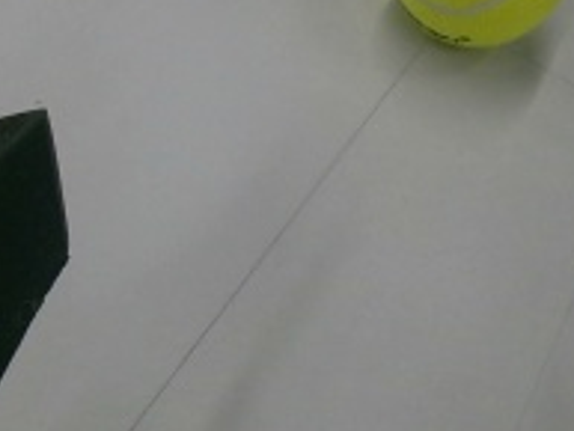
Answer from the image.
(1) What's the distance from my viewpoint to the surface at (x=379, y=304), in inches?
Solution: Depth: 8.0 inches.
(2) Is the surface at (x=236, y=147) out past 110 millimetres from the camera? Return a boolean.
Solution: true
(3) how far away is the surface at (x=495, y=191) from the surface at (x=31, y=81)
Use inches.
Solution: Just about 6.7 inches.
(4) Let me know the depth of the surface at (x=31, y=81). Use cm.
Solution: 23.0 centimetres, roughly.
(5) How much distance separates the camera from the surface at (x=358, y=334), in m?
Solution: About 0.198 metres.
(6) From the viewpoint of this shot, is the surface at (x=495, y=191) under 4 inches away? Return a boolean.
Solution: false
